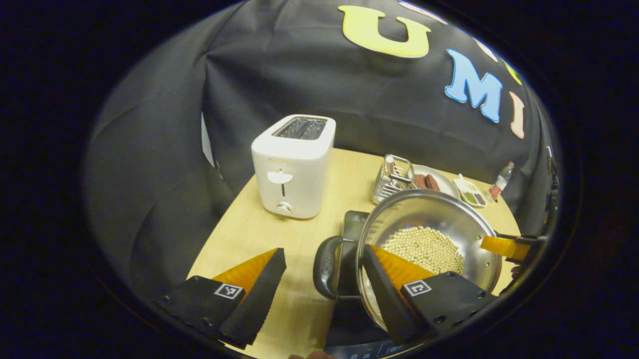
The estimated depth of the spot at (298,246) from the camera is 0.286 metres.
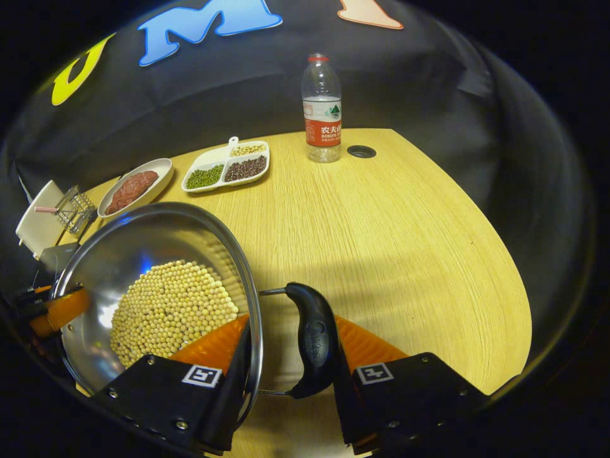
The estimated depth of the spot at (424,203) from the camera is 0.249 metres.
